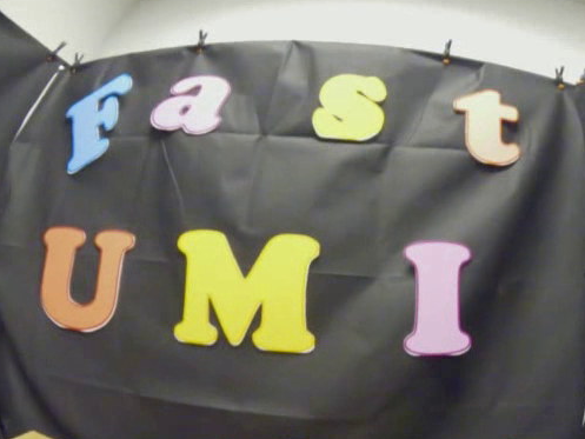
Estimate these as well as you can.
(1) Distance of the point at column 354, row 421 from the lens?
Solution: about 766 mm
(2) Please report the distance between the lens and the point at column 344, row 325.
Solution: about 851 mm
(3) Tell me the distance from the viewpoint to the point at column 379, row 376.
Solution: about 785 mm
